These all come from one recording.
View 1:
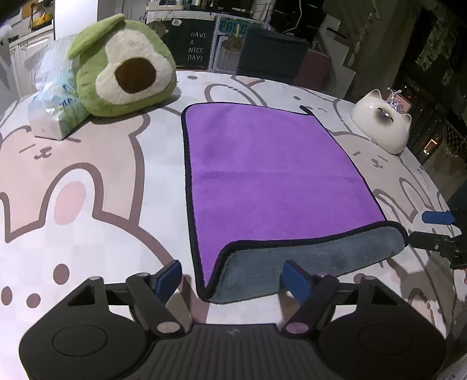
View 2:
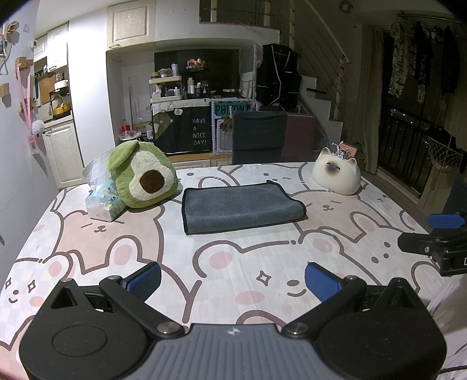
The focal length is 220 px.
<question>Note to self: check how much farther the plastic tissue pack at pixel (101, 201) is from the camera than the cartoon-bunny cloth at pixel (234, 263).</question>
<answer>6.3 centimeters</answer>
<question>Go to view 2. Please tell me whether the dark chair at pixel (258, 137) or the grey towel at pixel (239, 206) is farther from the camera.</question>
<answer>the dark chair</answer>
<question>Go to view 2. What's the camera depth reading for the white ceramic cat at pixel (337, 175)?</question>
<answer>62.0 centimeters</answer>
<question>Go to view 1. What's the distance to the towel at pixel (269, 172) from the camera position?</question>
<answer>27.7 centimeters</answer>
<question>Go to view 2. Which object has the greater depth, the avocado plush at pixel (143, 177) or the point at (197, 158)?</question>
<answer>the point at (197, 158)</answer>
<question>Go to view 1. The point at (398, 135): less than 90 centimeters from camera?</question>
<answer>yes</answer>
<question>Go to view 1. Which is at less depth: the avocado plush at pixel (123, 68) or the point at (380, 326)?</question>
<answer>the point at (380, 326)</answer>
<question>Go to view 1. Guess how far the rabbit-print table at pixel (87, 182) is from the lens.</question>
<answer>21.8 centimeters</answer>
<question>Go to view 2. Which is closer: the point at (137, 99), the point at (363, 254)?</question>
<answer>the point at (363, 254)</answer>
